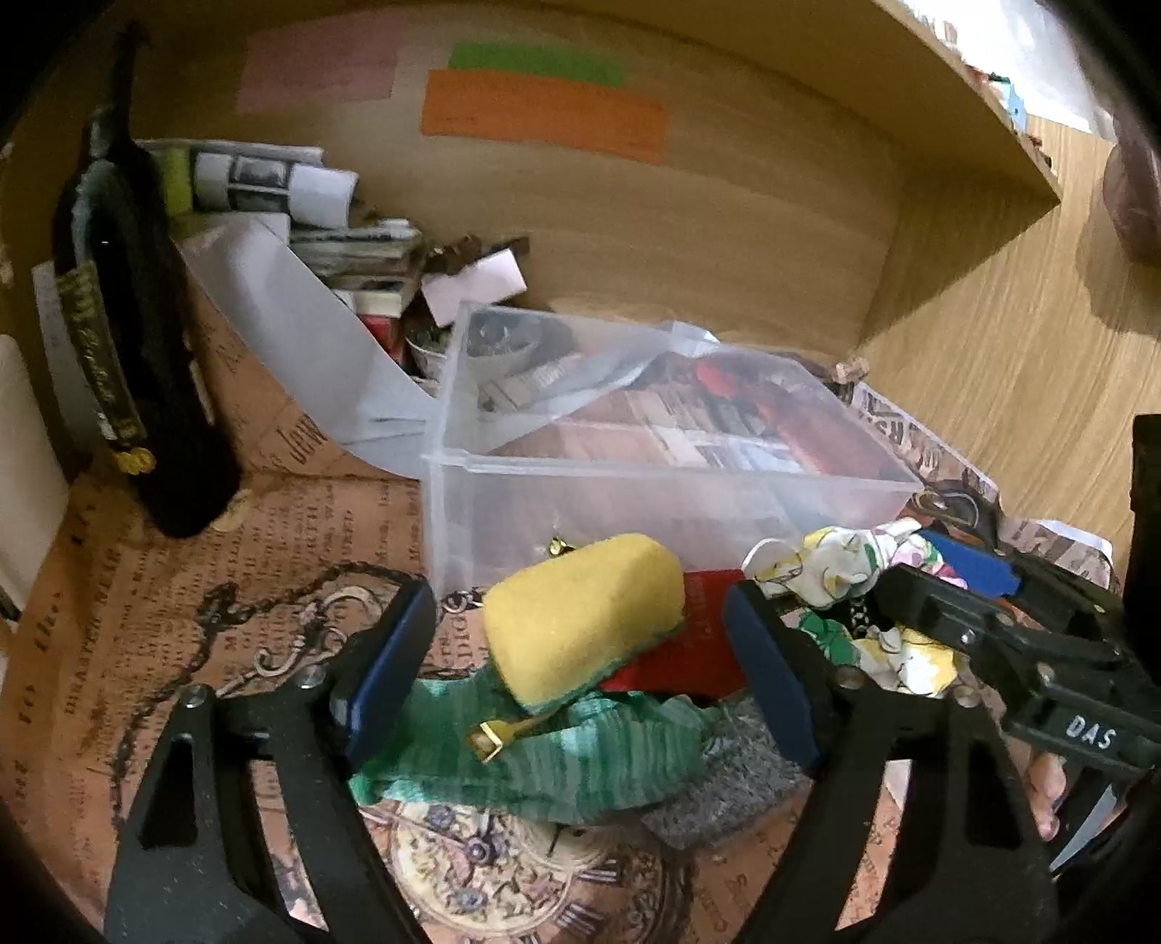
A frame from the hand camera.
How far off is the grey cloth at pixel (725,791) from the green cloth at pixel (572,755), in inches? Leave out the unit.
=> 2.1
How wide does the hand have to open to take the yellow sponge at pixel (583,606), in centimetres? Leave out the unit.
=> 3.9
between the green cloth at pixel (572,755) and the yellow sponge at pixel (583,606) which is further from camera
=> yellow sponge
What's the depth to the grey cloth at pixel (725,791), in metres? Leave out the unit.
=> 0.104
